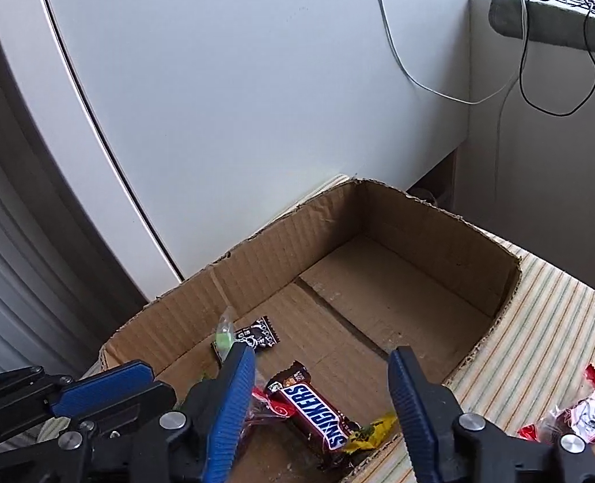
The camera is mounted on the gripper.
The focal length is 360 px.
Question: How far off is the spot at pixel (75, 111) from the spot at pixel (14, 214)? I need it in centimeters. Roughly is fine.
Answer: About 19 cm apart.

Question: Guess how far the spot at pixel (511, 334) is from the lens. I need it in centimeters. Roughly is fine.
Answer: Roughly 23 cm from the viewpoint.

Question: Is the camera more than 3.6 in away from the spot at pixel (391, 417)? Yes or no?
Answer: yes

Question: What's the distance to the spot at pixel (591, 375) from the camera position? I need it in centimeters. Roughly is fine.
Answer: It's 17 cm away.

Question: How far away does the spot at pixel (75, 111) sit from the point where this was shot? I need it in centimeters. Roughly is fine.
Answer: Looks like 20 cm.

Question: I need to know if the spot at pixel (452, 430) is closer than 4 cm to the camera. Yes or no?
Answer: no

